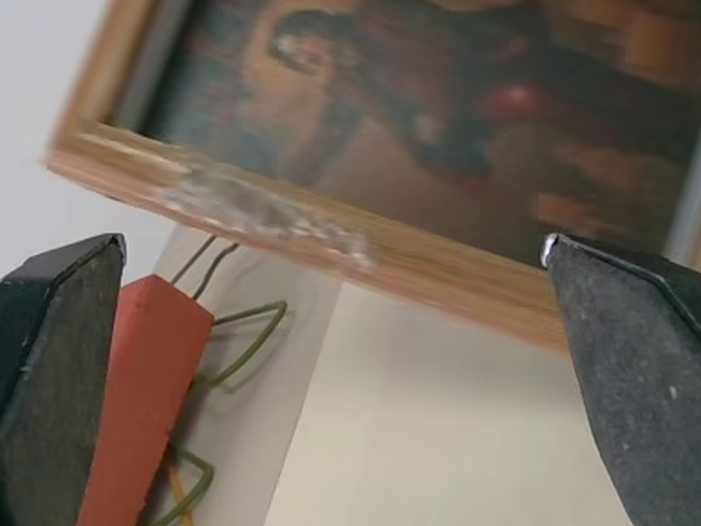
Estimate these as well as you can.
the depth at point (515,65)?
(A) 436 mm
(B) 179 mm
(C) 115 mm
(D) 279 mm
B

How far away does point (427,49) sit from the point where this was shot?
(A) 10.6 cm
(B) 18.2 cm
B

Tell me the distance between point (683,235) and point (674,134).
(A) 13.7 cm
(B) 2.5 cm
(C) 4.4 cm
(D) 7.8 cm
B

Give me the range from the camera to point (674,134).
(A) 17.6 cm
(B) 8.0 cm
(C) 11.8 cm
A

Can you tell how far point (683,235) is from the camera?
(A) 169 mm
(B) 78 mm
A

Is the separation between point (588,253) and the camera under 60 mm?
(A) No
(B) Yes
A

